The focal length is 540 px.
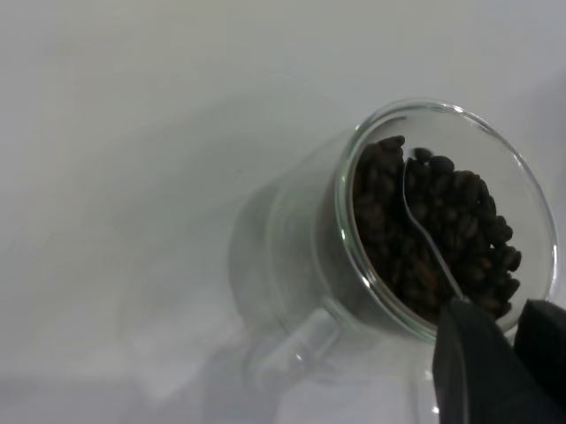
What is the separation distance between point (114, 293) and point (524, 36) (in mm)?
301

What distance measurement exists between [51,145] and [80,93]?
0.03 meters

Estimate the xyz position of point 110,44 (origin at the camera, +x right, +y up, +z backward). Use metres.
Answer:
(-0.080, 0.078, -0.245)

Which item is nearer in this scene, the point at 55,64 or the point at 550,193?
the point at 55,64

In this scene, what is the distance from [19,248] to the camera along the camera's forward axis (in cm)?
20.3

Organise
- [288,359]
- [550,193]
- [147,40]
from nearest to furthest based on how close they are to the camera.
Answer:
[288,359] < [147,40] < [550,193]

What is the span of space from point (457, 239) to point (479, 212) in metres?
0.02

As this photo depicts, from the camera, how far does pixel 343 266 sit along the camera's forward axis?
24.4cm

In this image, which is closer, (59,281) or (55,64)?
(59,281)

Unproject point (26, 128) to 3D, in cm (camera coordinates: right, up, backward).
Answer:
(-10.5, 3.6, -21.9)

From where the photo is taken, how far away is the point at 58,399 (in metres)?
0.19

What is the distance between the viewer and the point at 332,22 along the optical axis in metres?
0.30

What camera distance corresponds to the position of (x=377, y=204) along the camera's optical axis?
0.20m

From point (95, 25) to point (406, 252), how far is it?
0.559ft

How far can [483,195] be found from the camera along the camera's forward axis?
21.3cm

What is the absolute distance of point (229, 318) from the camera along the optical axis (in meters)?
0.22

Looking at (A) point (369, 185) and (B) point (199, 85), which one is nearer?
(A) point (369, 185)

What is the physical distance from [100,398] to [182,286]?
0.166 ft

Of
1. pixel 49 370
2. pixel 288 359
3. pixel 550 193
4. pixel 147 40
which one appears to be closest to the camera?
pixel 49 370

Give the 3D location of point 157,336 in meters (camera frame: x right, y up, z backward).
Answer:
(-0.051, -0.046, -0.210)

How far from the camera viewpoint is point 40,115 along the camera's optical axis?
0.22 m

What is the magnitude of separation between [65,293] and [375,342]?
132mm

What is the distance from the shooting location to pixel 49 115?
0.736 feet
